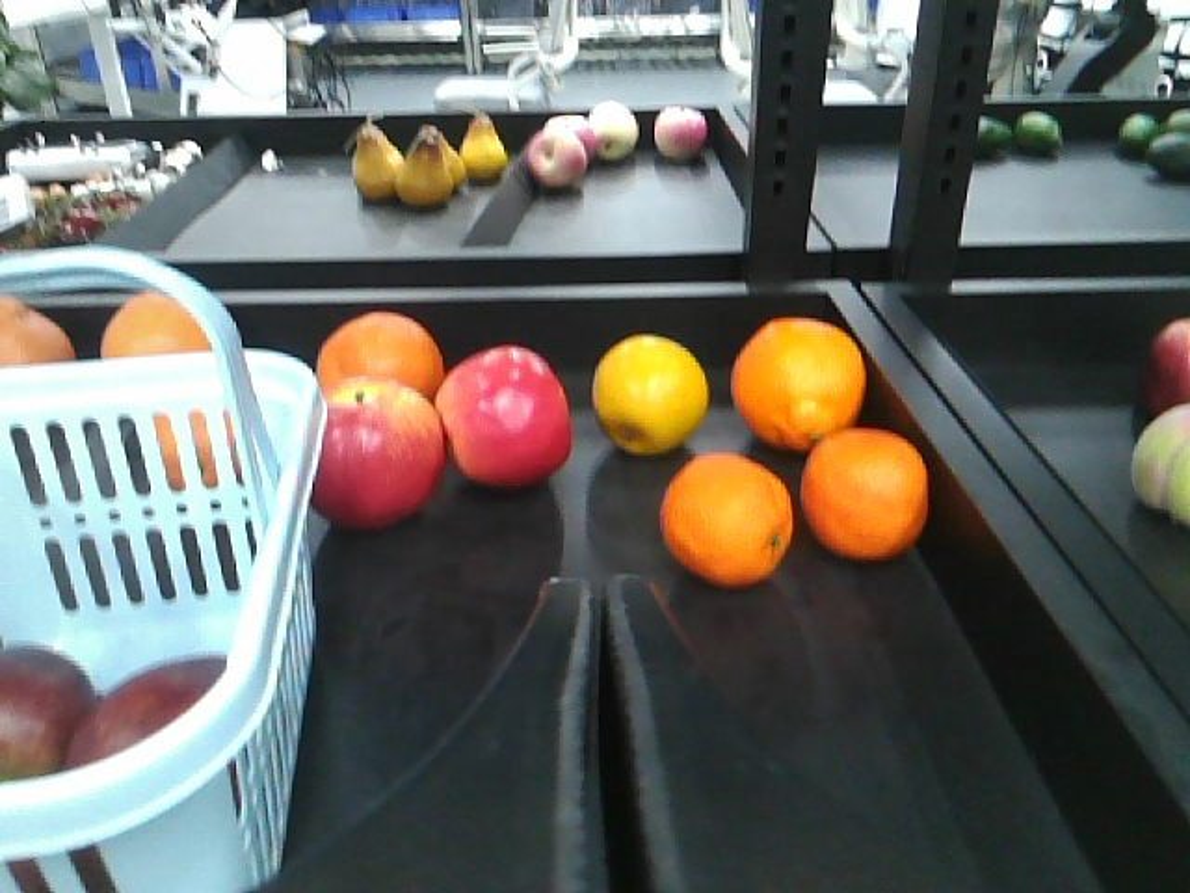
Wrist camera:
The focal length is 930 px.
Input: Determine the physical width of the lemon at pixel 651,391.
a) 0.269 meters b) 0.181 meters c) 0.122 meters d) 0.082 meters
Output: d
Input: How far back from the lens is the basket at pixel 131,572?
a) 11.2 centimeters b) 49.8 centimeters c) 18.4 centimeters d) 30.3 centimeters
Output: b
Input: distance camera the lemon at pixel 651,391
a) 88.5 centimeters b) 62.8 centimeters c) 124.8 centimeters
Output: b
